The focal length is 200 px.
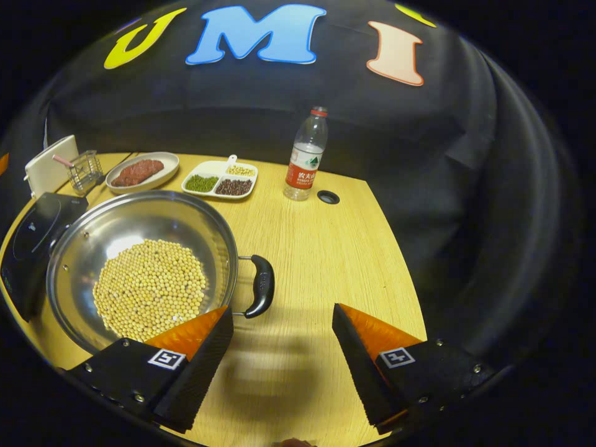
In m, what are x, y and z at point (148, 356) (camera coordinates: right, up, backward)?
(-0.065, -0.068, -0.050)

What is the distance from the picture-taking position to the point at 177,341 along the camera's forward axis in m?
0.076

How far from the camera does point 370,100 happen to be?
393mm

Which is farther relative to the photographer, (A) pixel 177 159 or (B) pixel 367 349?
(A) pixel 177 159

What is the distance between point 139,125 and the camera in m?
0.411

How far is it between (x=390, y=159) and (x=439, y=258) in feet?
1.298

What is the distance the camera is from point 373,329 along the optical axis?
100 mm

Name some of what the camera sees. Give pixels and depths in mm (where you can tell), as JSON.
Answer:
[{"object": "black induction cooktop", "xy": [31, 242]}, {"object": "steel pot", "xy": [141, 267], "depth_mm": 211}, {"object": "black loop handle", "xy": [259, 285]}, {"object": "water bottle", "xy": [306, 155]}]

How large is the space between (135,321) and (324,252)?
30.3 centimetres

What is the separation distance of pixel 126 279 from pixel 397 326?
393 millimetres

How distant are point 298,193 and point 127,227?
336 millimetres

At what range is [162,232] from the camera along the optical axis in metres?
0.258

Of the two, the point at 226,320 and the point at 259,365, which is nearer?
the point at 226,320

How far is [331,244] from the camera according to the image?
0.342 metres

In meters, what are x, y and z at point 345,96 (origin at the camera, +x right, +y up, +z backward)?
(0.126, 0.357, -0.393)

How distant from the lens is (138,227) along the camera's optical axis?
245 mm

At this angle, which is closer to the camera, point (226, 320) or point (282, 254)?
point (226, 320)

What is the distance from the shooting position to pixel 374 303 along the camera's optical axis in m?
0.259
